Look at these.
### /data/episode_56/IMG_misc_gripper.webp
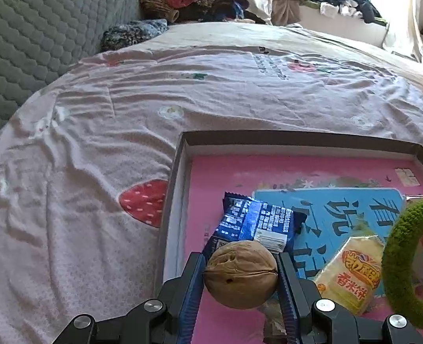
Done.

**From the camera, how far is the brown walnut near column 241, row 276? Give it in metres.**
0.10m or so.

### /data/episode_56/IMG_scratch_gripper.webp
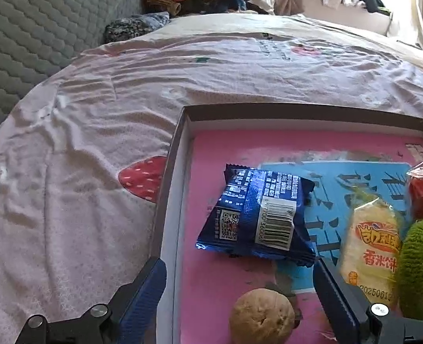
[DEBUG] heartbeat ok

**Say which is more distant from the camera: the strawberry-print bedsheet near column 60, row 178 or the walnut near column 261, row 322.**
The strawberry-print bedsheet is farther.

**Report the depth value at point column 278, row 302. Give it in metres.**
About 0.10m.

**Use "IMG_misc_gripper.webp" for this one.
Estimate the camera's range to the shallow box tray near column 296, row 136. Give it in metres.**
The camera is 0.25m from the shallow box tray near column 296, row 136.

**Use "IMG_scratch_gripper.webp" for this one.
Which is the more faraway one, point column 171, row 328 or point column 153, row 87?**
I'd go with point column 153, row 87.

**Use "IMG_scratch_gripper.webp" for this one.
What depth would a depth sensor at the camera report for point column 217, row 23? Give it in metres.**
0.90m.

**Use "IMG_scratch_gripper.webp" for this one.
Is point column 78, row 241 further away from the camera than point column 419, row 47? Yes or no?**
no

